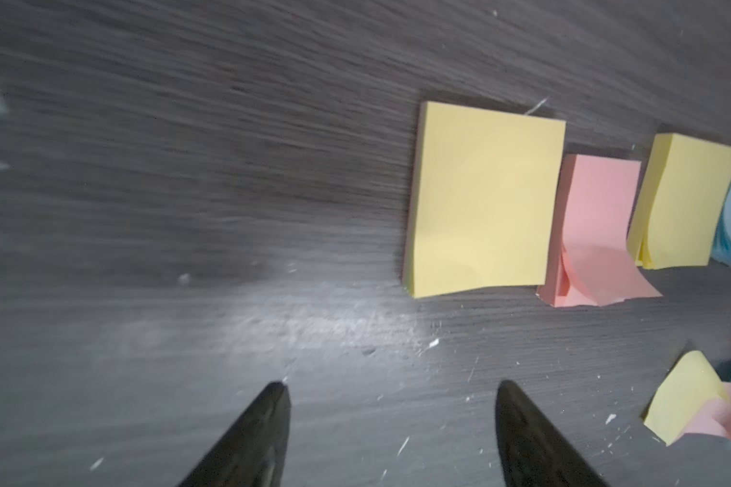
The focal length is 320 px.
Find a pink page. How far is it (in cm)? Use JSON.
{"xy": [593, 269], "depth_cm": 16.7}
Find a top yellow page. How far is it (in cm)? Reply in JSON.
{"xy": [490, 157], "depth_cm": 13.8}
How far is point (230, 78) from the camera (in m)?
0.104
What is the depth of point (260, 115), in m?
0.110
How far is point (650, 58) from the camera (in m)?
0.174
